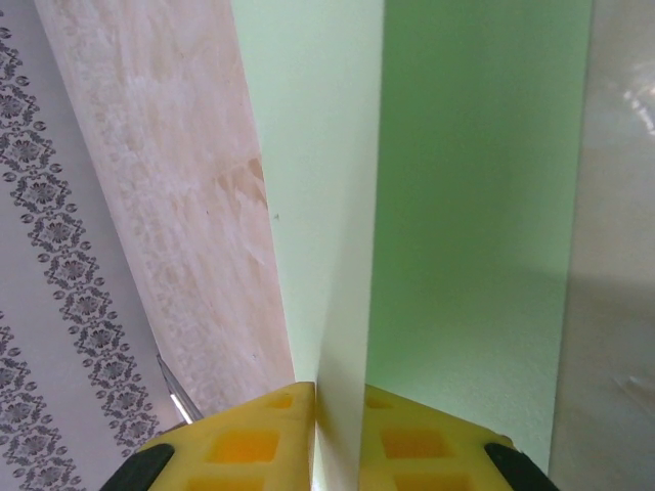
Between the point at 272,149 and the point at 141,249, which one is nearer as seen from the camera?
the point at 272,149

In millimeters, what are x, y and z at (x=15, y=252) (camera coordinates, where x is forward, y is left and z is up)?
(557, 436, -3)

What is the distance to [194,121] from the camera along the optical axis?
0.591ft

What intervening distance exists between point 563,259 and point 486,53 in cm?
3.5

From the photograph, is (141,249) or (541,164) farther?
(141,249)

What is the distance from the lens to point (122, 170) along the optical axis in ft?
1.23

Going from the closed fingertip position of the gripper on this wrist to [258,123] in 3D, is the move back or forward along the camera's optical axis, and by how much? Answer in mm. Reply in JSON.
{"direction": "forward", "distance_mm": 39}

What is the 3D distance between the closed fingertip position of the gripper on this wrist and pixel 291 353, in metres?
0.09

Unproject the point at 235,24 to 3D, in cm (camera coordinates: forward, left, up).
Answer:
(12.4, 2.9, 7.0)

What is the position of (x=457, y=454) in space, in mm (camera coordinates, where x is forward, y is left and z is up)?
(61, -20, -31)

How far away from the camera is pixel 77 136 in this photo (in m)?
0.57

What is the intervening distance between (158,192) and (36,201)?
398mm

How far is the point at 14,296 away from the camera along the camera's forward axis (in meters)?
0.56

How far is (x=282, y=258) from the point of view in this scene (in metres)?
0.15

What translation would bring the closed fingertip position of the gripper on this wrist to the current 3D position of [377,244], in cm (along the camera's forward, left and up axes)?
(0.6, -1.1, 3.7)

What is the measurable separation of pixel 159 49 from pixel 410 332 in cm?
17.6

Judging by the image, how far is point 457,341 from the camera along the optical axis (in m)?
0.09

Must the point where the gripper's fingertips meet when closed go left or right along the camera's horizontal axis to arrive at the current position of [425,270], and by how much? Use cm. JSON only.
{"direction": "right", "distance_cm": 2.1}

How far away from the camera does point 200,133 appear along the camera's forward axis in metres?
0.18

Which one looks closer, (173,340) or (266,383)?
(266,383)

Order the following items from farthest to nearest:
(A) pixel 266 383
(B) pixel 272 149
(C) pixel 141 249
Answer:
(C) pixel 141 249
(A) pixel 266 383
(B) pixel 272 149

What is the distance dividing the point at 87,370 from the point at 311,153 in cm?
67.5

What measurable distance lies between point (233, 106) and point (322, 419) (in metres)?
0.11

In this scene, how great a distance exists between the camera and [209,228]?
0.21 m

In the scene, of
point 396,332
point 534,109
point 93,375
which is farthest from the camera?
point 93,375

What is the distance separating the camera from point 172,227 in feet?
0.93

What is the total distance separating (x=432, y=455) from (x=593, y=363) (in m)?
0.03
